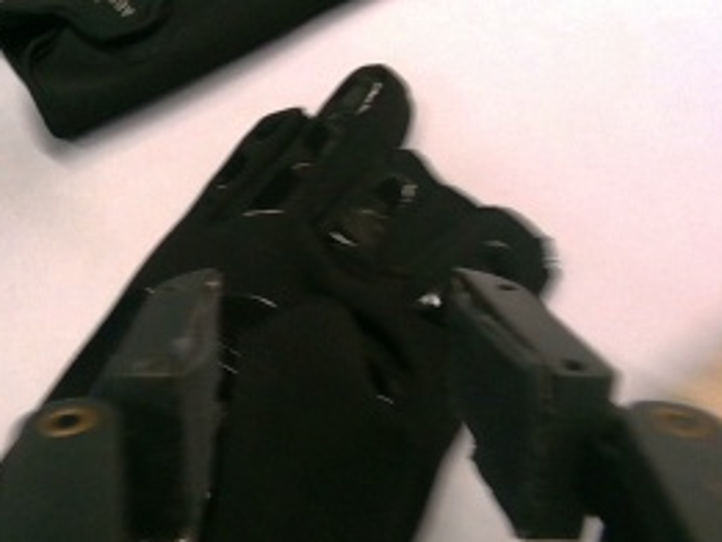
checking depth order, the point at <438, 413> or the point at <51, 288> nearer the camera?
the point at <438, 413>

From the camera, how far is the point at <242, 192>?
17.8 cm

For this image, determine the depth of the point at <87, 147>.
20.1 cm

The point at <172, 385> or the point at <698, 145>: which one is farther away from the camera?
the point at <698, 145>

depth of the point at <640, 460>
6.6 cm

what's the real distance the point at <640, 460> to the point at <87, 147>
19.4 cm

